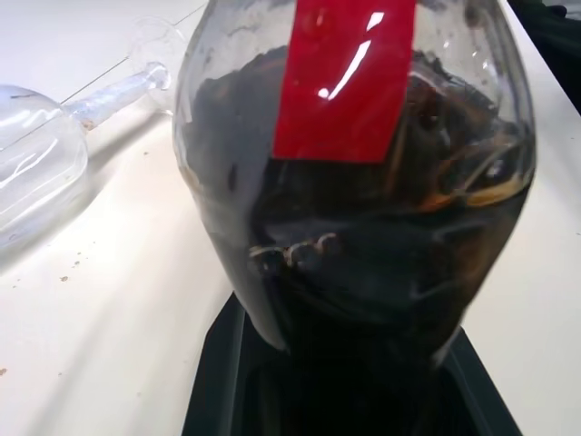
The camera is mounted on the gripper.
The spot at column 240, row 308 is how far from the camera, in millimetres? I'd say 67 millimetres.
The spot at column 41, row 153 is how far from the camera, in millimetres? I'd say 188 millimetres.
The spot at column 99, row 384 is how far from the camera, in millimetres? I'd say 137 millimetres.
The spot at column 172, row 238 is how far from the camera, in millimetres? I'd say 190 millimetres.
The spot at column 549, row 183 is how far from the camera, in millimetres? I'd say 207 millimetres.
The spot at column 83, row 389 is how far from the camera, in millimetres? I'd say 136 millimetres.
